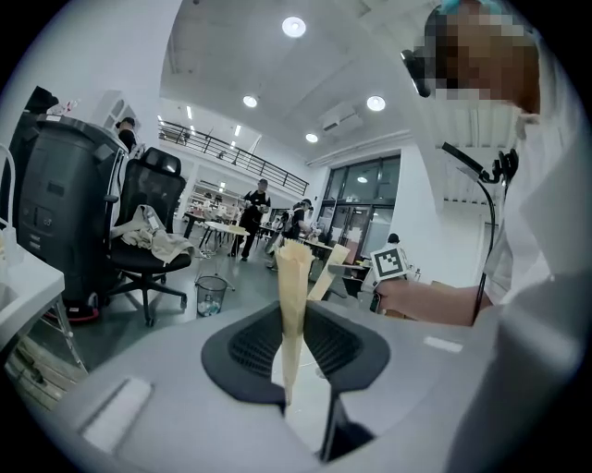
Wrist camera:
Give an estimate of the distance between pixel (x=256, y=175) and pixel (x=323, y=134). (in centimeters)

336 cm

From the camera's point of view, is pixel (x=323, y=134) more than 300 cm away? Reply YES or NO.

YES

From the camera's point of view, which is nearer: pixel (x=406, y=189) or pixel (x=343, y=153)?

Pixel (x=406, y=189)

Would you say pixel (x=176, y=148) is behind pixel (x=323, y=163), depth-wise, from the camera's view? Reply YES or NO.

NO

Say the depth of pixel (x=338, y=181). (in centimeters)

585 cm

